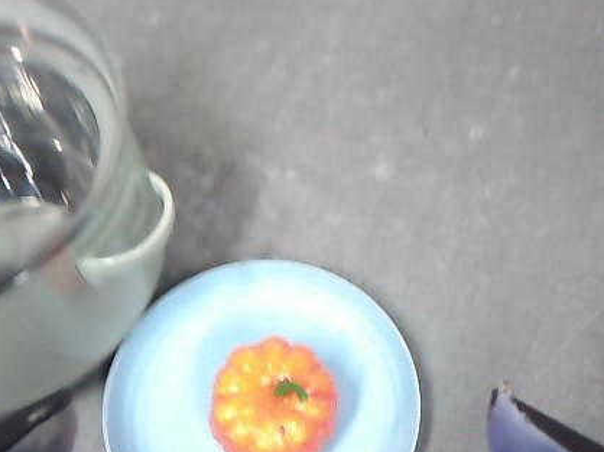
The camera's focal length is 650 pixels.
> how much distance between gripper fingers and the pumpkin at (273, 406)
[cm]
24.3 centimeters in a straight line.
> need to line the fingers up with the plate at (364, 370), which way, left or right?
right
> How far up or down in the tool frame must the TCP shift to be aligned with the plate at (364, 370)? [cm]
You'd move 14.1 centimeters down.
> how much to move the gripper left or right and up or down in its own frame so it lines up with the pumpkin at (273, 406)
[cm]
You'd move 0.5 centimeters left and 12.9 centimeters down.
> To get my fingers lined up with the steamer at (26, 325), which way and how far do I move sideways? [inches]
My estimate is 5.4 inches left.
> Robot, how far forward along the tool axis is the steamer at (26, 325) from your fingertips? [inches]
8.1 inches from the fingertips.
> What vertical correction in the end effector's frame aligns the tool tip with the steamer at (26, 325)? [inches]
You'd move 3.1 inches down.
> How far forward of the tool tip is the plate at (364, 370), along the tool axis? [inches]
Approximately 10.6 inches.
